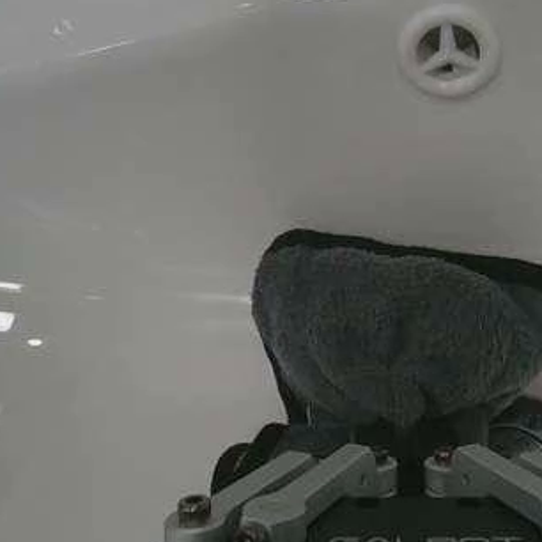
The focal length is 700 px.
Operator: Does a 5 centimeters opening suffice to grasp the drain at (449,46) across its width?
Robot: yep
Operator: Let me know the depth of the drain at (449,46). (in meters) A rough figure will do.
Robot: Around 0.20 meters.
